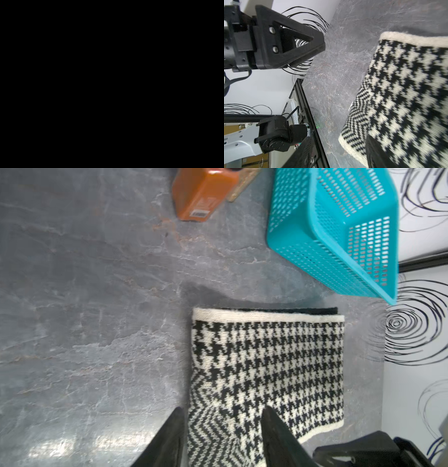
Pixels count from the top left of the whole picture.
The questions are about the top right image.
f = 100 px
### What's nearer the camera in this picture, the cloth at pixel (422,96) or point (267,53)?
Point (267,53).

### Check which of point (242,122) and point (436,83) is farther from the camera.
Point (242,122).

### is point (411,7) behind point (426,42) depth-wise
Yes.

